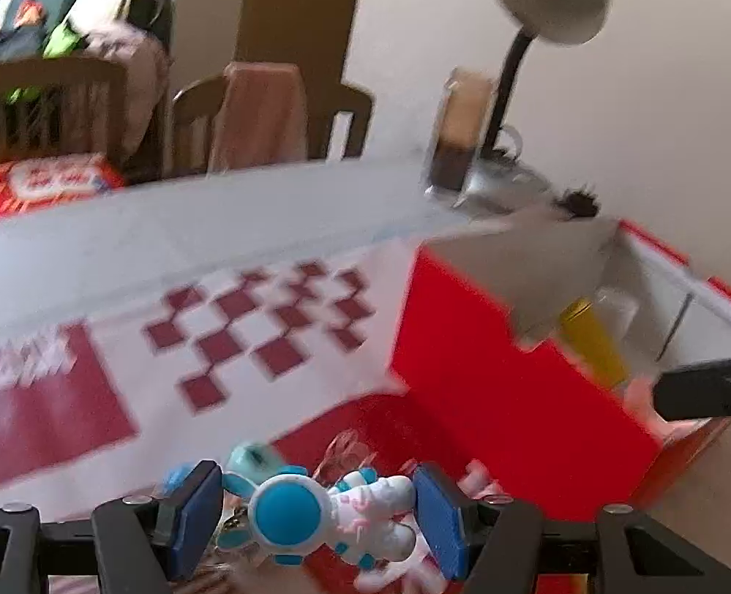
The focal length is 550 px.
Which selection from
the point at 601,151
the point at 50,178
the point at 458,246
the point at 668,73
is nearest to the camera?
the point at 458,246

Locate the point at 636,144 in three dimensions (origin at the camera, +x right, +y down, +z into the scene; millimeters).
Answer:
(461, -263, 823)

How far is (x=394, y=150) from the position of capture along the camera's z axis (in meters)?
1.232

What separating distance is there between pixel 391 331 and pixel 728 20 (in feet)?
2.453

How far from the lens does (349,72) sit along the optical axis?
126.4 cm

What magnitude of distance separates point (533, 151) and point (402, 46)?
0.394 metres

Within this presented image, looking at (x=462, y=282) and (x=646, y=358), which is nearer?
(x=462, y=282)

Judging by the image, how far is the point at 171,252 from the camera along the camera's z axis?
490mm

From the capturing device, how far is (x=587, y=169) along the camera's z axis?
0.906 m

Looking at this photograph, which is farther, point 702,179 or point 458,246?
point 702,179

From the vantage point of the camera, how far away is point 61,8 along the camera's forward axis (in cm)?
217.3

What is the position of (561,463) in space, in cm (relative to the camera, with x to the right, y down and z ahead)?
(11.3, 9.2, 28.8)

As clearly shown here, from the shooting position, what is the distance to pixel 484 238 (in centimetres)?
40.4

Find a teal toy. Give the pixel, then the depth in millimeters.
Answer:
(255, 462), 295 millimeters

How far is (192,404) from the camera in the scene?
0.345 metres

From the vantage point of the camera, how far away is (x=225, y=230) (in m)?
0.541

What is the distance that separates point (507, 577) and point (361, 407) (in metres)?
0.300

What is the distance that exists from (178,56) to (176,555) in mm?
2199
